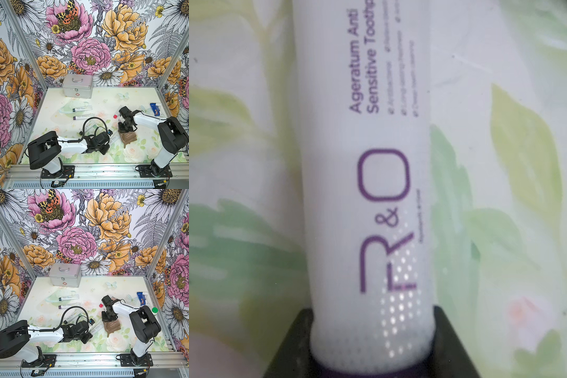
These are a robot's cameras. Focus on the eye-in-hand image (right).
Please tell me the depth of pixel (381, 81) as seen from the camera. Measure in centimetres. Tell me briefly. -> The camera sees pixel (381, 81) at a depth of 9 centimetres.
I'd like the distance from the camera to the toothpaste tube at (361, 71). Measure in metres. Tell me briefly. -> The toothpaste tube at (361, 71) appears at a camera distance of 0.09 metres.
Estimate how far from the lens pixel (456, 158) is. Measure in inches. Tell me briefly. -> Relative to the camera, pixel (456, 158) sits at a depth of 4 inches.
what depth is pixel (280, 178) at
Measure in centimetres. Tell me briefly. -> Looking through the camera, pixel (280, 178) is about 10 centimetres away.
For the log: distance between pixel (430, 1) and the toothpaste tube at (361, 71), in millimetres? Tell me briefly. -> Measured in 3D, the distance from pixel (430, 1) to the toothpaste tube at (361, 71) is 38 millimetres.
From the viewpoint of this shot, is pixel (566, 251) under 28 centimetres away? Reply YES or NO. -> YES.
